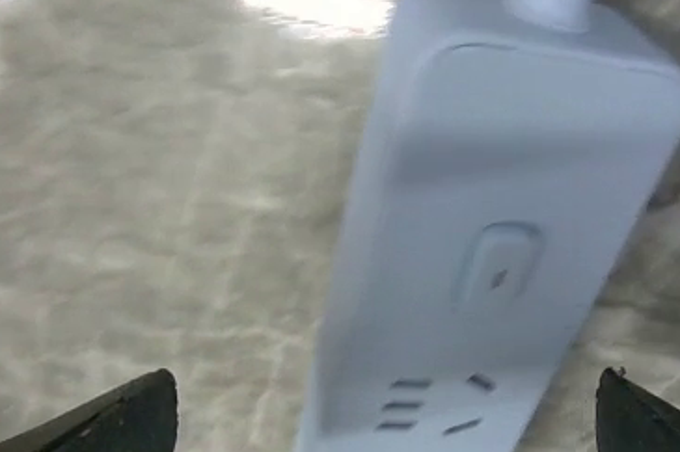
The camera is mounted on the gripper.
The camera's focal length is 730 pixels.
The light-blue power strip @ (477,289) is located 4 centimetres from the end effector's fingertips.
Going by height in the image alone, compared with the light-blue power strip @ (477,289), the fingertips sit lower.
